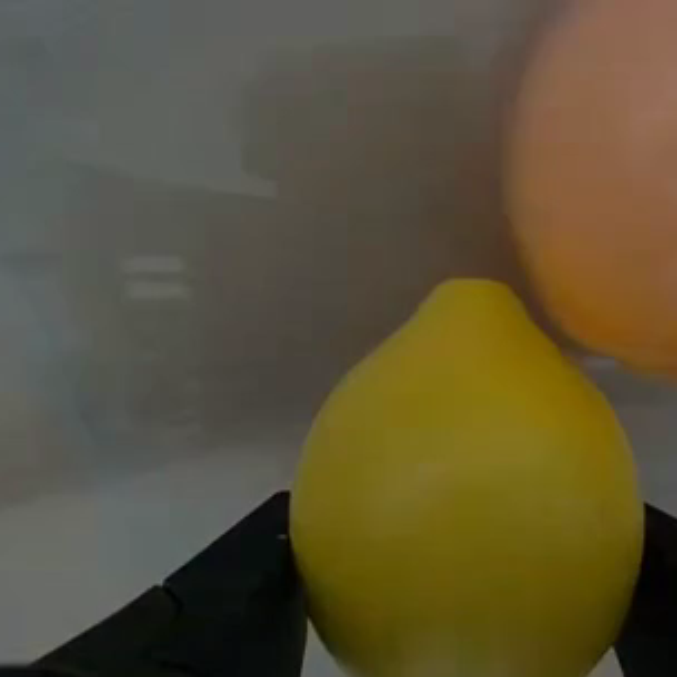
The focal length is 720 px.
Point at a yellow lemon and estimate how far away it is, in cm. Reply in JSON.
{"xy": [464, 511], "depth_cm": 7.6}
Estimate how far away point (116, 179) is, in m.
0.105
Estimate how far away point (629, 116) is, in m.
0.072
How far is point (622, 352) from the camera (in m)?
0.085
